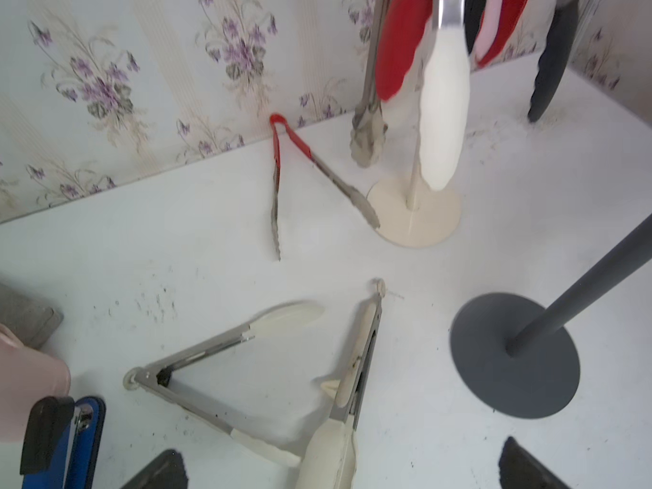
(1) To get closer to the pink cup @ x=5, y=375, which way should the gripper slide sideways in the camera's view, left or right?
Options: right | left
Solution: left
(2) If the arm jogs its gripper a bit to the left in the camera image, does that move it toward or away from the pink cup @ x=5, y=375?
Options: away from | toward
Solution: toward
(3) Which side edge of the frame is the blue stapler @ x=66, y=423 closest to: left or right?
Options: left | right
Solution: left
